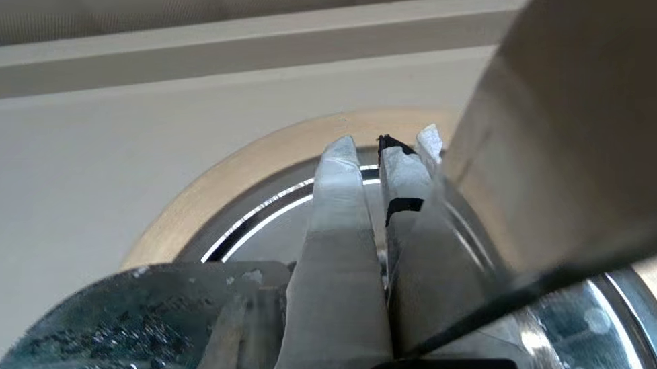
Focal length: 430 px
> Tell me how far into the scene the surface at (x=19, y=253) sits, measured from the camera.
8.3 in
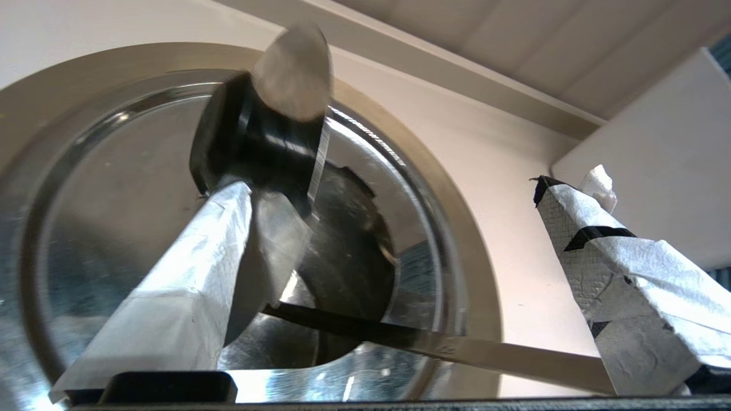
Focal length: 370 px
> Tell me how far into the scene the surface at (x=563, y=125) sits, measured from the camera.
15.7 in
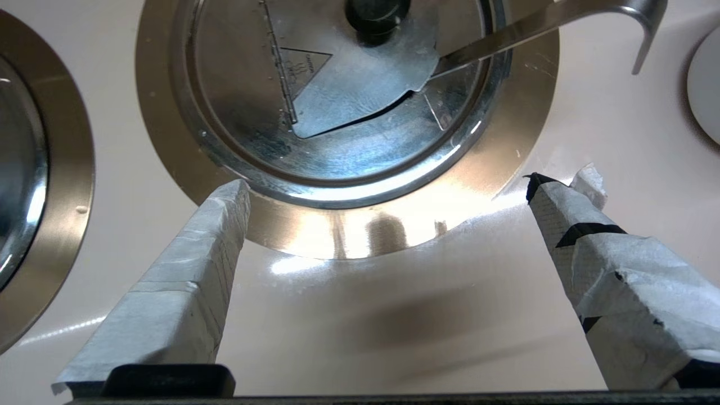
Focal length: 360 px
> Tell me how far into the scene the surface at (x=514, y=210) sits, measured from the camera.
9.4 in
